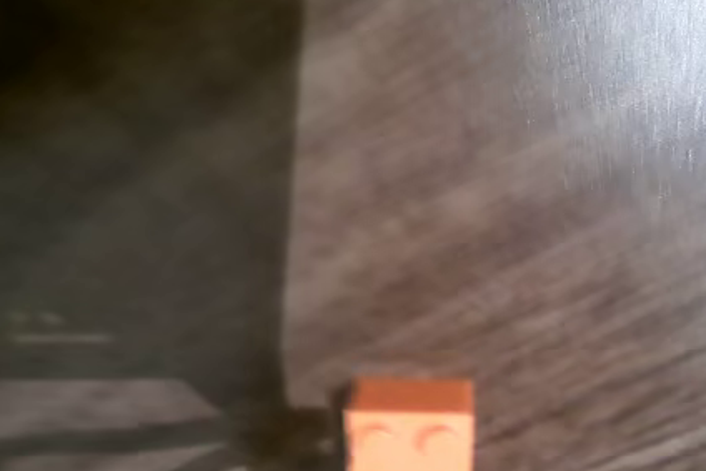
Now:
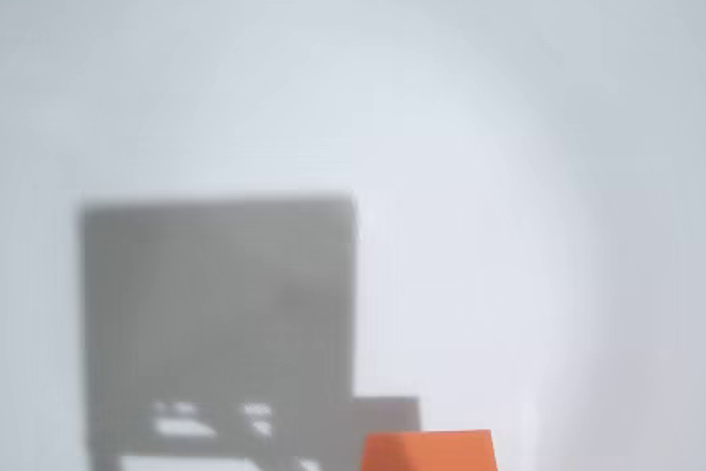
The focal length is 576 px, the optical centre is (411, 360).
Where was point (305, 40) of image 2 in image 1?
out of view
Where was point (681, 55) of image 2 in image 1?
out of view
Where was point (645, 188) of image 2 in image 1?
out of view
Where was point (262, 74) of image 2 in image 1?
out of view
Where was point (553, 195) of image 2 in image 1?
out of view
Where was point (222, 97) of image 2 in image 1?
out of view
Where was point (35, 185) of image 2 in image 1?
out of view
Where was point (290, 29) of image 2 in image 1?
out of view
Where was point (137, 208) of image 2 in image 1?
out of view
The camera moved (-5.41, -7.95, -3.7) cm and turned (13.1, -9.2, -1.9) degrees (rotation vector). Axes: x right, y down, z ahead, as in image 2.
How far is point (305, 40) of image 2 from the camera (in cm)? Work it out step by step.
Match in image 1: out of view, so can't triangulate
Depth by eye ~ 13.6 cm
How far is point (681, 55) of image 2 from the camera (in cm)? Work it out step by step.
Match in image 1: out of view, so can't triangulate
Depth by eye ~ 10.5 cm
